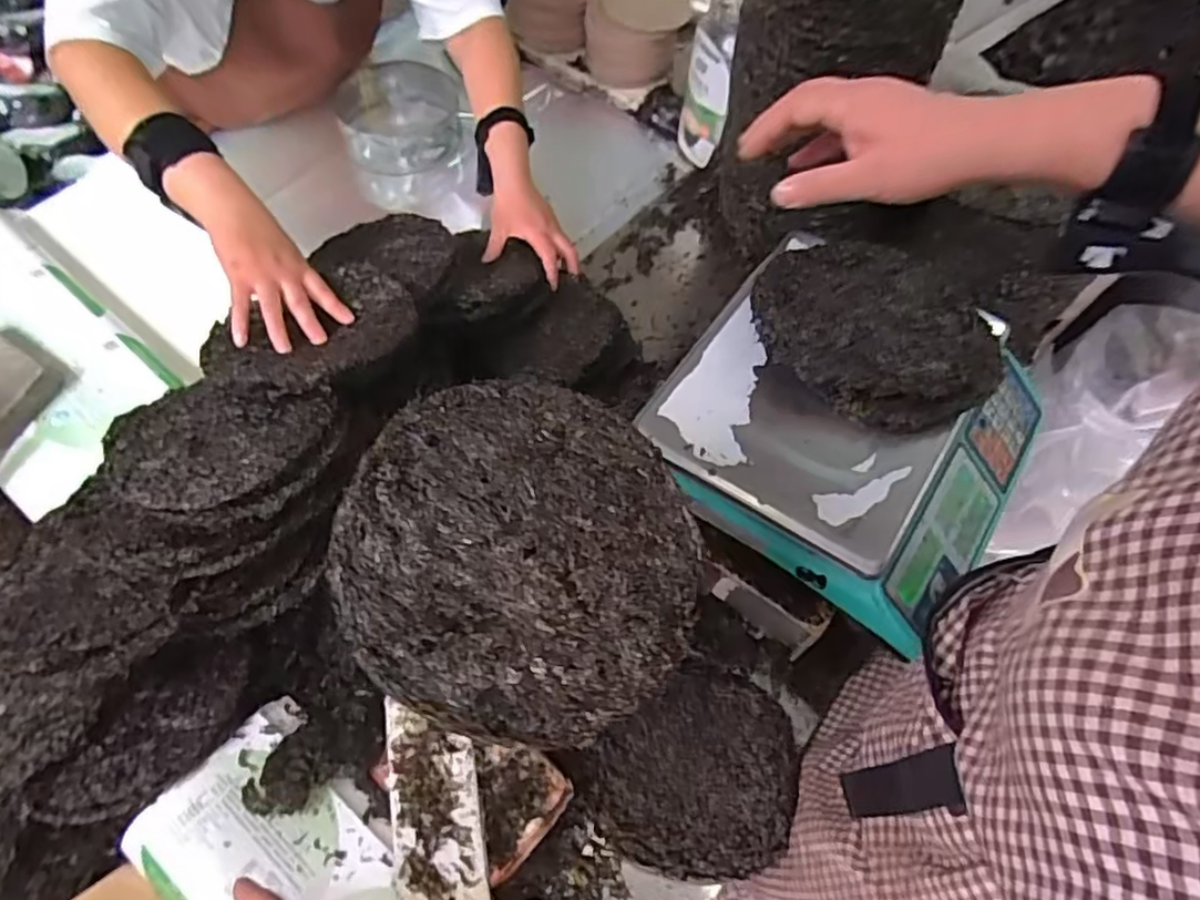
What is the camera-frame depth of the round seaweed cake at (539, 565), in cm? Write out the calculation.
Edges: (328, 565), (703, 565)
Physical size parallel to the image plane ≈ 20.7 cm
Size in the image = 703 - 328 = 375 px
Focal length ≈ 700 px
Distance = focal length * physical size / size in the image = 700 * 20.7 / 375 = 38.6 cm
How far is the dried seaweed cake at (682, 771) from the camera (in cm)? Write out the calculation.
Edges: (696, 659), (696, 881)
Physical size parallel to the image plane ≈ 20.6 cm
Size in the image = 881 - 659 = 222 px
Distance = focal length * physical size / size in the image = 700 * 20.6 / 222 = 65.0 cm
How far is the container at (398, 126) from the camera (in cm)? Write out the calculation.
Edges: (398, 60), (398, 210)
Physical size parallel to the image plane ≈ 22.8 cm
Size in the image = 210 - 60 = 150 px
Distance = focal length * physical size / size in the image = 700 * 22.8 / 150 = 106.4 cm
